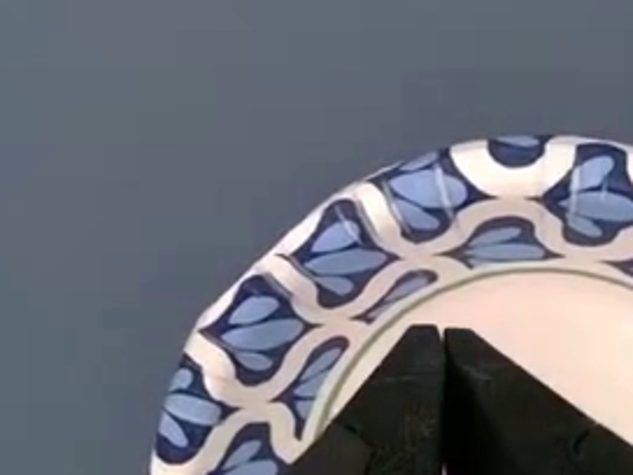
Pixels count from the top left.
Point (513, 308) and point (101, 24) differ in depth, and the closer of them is point (513, 308).
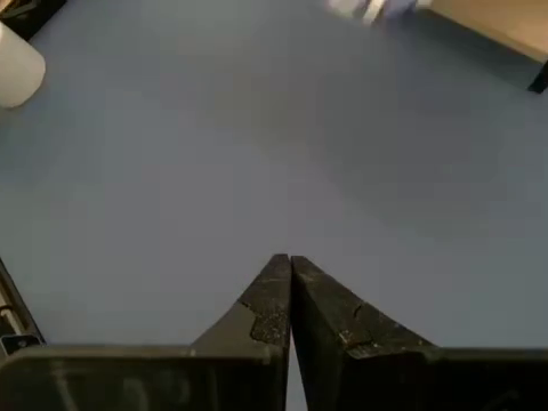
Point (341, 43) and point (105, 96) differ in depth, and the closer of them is point (341, 43).
